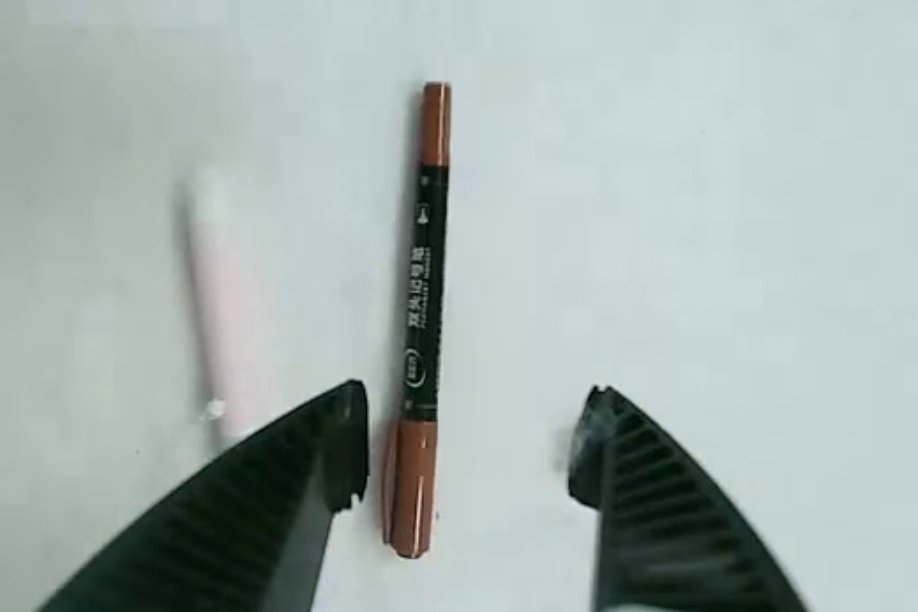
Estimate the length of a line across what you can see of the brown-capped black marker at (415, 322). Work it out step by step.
Real size ≈ 14.5 cm
Endpoints: (406, 558), (426, 86)
Size in pixels = √((426 − 406)² + (558 − 86)²) = 472 px
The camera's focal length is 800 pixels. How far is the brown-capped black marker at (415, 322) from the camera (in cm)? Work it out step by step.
Distance from the camera = focal length × real size / size in pixels = 800 × 14.5 / 472 = 24.6 cm
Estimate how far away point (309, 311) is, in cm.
24.5
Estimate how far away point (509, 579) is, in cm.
25.9
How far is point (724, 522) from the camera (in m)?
0.098
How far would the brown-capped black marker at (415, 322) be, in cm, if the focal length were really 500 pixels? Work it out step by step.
Distance from the camera = focal length × real size / size in pixels = 500 × 14.5 / 472 = 15.4 cm
